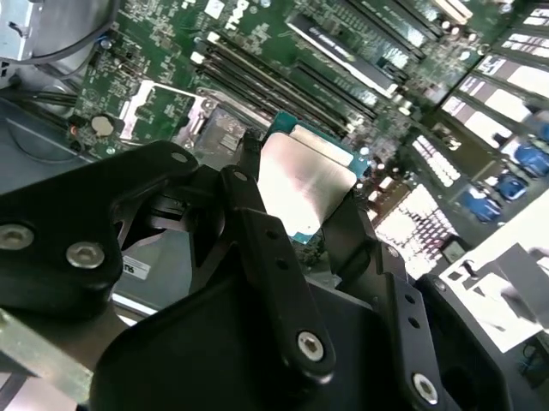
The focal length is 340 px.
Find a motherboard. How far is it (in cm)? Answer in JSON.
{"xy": [190, 73], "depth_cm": 30.2}
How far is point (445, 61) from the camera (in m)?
0.292
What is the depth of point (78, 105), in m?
0.320
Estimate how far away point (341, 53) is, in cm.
22.6
